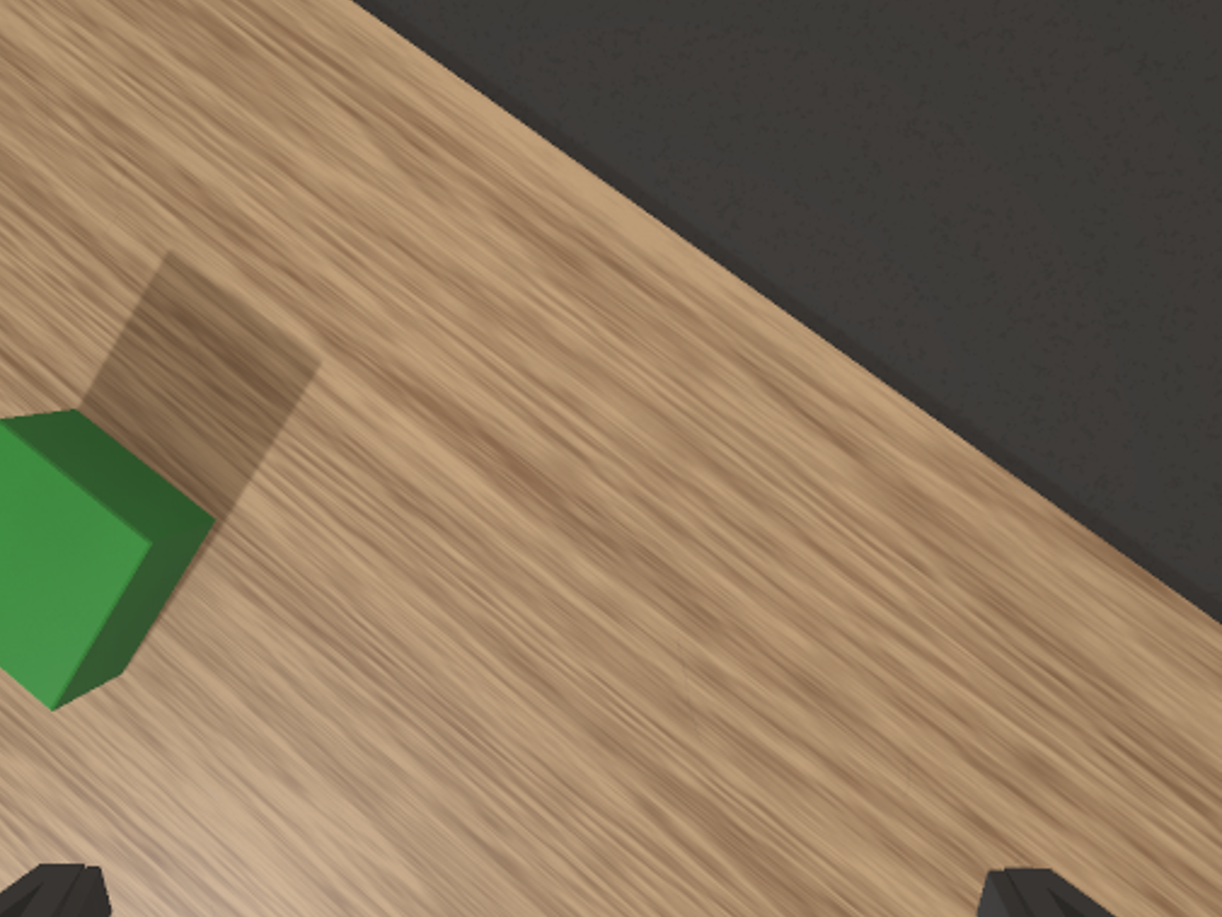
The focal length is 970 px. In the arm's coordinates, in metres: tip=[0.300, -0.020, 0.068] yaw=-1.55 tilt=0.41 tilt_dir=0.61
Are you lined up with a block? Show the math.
Block: at (59, 555)
Where the gripper would land: (647, 640)
Error right in the image ≈ -0.104 m
Error up in the image ≈ 0.013 m
Image right, in the arm's axes = (cos(yaw), sin(yaw)) = (cos(-1.55), sin(-1.55)) = (0.021, -1.000)
Image up, in the arm's axes = (-sin(yaw), cos(yaw)) = (1.000, 0.021)
Move = error right × image right + error up × image up = -0.104 × (0.021, -1.000) + 0.013 × (1.000, 0.021) = (0.011, 0.104) m
Goal = tip + move = (0.300, -0.020) + (0.011, 0.104) = (0.311, 0.084) m
Length of the move = √(0.011² + 0.104²) = 0.105 m
Lined up (within 0.02 m)? 0.105 ≥ 0.02, so no
